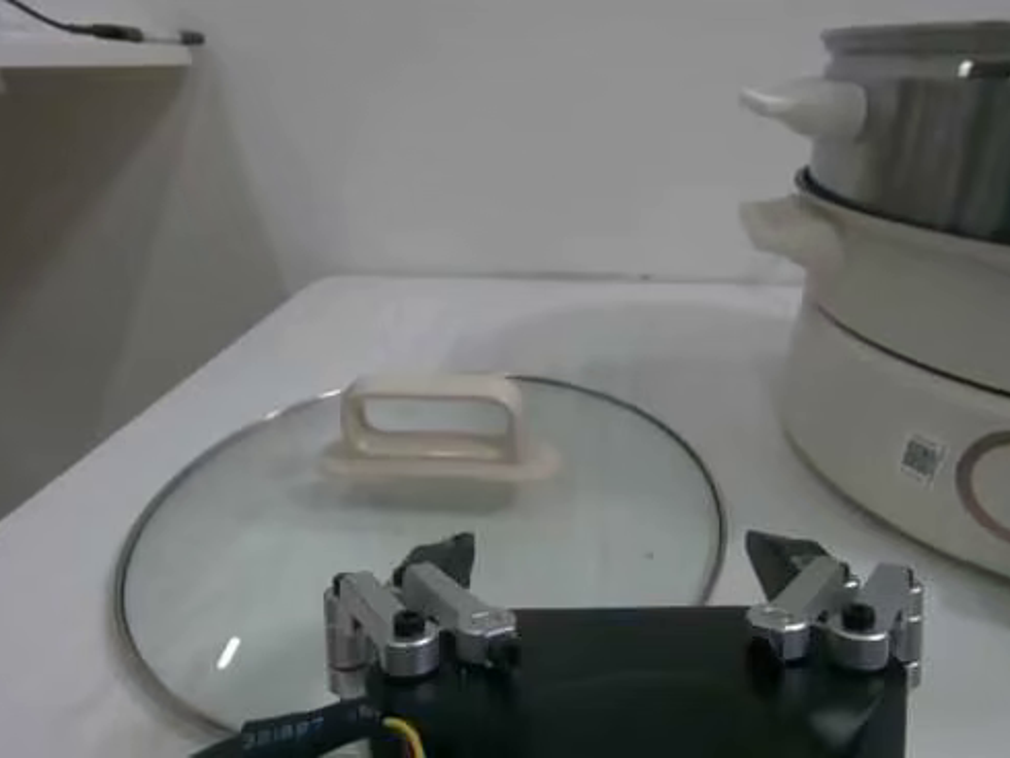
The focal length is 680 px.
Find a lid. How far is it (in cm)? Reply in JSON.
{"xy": [522, 462], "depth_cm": 32.3}
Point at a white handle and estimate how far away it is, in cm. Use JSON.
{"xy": [821, 106], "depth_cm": 29.3}
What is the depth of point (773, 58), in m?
0.58
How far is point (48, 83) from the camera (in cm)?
60.9
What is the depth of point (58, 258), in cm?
69.1
